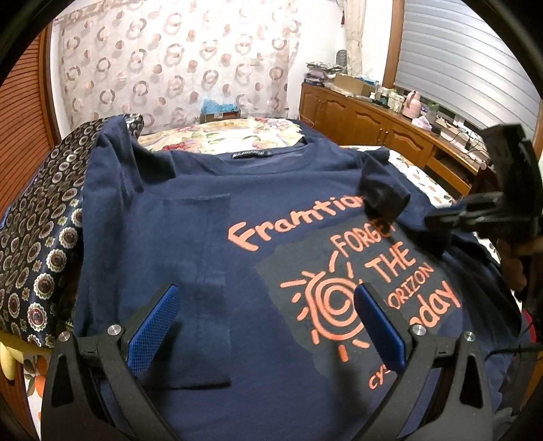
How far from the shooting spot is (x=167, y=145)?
37.20 inches

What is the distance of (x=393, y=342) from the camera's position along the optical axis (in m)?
0.062

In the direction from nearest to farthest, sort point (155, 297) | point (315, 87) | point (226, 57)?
point (155, 297)
point (226, 57)
point (315, 87)

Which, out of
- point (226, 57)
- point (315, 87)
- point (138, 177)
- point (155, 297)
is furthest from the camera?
point (315, 87)

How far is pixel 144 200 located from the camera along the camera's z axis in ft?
0.626

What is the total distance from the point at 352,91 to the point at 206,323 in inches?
74.08

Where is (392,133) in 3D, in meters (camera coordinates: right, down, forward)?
(0.859, -0.645, 1.138)

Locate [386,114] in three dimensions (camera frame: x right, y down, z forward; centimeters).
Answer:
(83.7, -78.9, 112.4)

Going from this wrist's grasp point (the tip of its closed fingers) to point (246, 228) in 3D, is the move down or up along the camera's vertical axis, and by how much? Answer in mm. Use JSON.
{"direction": "up", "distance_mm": 35}

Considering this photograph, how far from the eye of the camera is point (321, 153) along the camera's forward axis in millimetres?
299

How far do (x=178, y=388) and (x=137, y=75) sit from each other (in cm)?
201.6

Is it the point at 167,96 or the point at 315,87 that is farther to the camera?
the point at 315,87

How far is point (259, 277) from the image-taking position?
0.153 meters

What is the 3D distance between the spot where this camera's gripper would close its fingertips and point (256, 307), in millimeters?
21

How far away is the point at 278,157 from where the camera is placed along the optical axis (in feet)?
0.956

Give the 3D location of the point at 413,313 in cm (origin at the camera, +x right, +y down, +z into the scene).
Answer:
(12.6, 7.4, 13.7)

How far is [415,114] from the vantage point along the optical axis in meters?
1.091

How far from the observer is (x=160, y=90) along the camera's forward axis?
134.3 cm

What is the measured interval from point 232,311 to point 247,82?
2.047 m

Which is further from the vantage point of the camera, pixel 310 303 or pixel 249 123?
pixel 249 123

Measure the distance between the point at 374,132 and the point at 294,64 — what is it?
1123mm

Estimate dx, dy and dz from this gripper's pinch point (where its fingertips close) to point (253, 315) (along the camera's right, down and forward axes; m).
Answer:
(-0.008, 0.024, 0.001)

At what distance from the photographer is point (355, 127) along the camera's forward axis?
1.426m

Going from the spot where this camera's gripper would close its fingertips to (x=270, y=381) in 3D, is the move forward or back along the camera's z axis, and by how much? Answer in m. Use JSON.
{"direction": "back", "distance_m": 0.028}

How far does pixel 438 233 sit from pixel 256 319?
0.216m

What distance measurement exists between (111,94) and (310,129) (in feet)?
5.526

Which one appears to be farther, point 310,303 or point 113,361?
point 310,303
